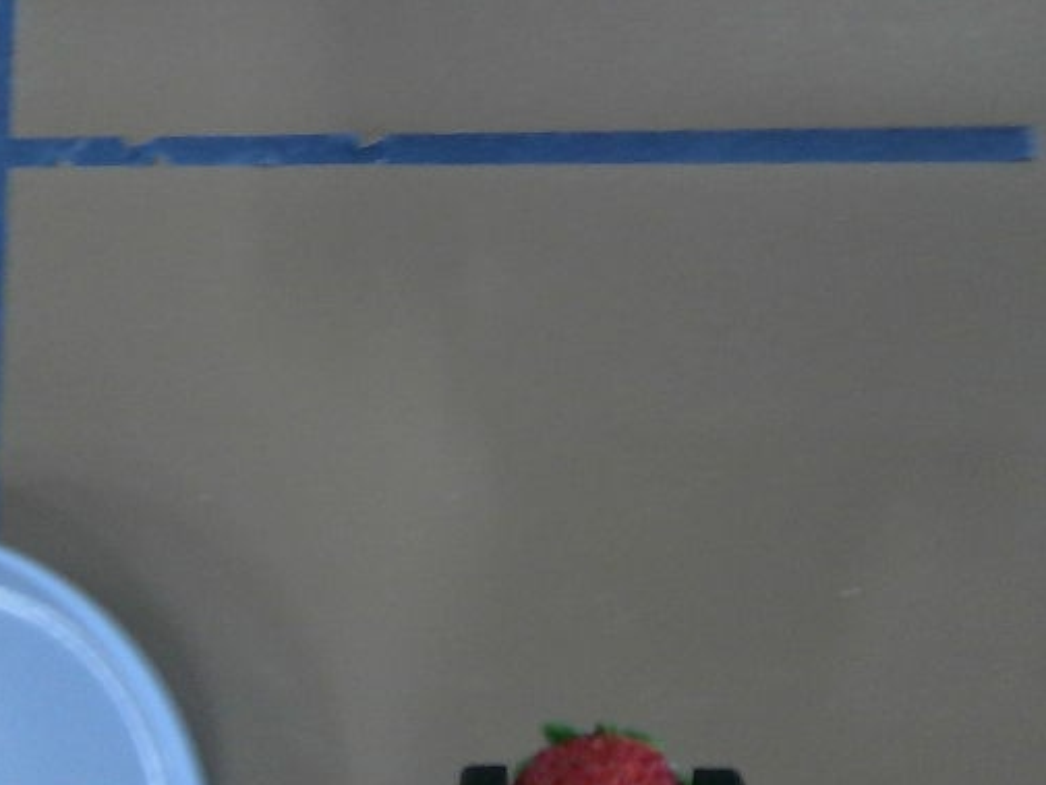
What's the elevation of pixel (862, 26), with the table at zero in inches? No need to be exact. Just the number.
0
